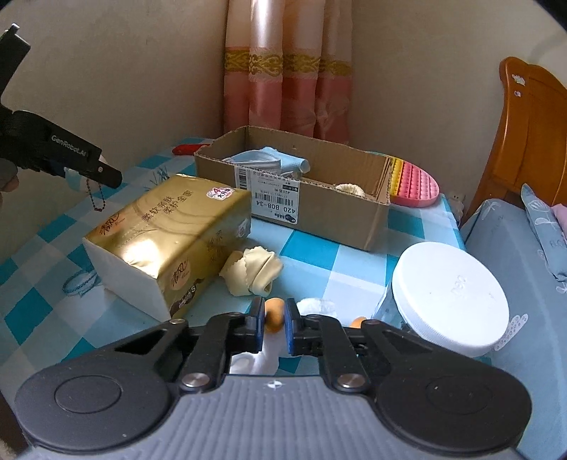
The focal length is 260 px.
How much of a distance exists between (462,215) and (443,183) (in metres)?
0.169

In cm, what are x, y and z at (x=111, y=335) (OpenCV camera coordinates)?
(-13.3, 7.6, 17.6)

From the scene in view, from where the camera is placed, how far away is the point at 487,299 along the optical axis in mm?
137

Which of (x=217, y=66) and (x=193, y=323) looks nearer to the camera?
(x=193, y=323)

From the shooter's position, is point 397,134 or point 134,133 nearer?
point 134,133

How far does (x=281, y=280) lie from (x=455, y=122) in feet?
3.566

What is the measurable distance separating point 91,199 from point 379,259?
40.3 centimetres

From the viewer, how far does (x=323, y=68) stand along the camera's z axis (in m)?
0.635

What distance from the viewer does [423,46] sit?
696 millimetres

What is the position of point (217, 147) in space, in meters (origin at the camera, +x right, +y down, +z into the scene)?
(-0.077, -0.127, 0.329)

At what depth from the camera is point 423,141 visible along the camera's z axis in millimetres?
932

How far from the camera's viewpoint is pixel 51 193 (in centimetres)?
27.8

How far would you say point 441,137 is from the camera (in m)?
0.887

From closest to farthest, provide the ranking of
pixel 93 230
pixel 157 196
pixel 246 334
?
pixel 246 334
pixel 93 230
pixel 157 196

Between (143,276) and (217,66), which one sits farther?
(217,66)

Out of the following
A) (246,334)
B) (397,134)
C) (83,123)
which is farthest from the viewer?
(397,134)

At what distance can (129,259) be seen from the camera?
16.3 centimetres

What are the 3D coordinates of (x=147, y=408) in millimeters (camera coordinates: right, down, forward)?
(-27, 35, 43)

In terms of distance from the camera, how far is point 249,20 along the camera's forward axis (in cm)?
46.1

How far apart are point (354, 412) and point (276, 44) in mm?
592

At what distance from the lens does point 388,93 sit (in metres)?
0.875

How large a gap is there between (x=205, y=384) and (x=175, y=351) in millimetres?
24

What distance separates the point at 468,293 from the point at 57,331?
0.330 meters
